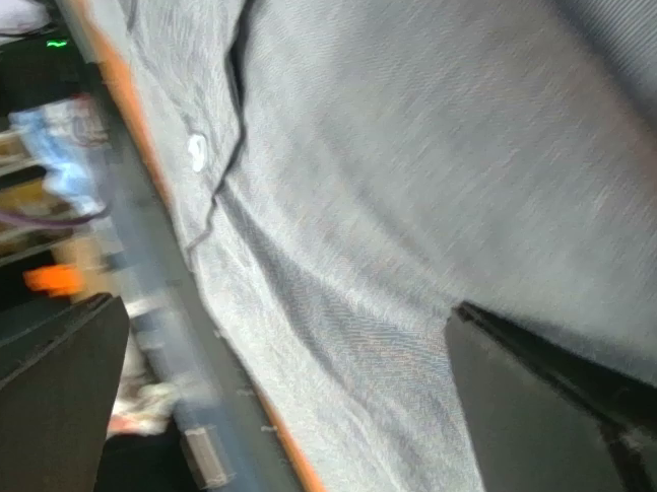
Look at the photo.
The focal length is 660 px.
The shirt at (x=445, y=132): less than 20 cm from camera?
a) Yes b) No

a

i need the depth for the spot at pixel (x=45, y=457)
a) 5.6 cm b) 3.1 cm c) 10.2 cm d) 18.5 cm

c

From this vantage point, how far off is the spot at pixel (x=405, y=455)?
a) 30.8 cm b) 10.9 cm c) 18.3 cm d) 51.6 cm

c

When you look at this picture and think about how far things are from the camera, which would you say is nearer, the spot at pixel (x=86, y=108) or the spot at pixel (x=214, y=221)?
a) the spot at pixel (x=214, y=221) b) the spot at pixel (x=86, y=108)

a

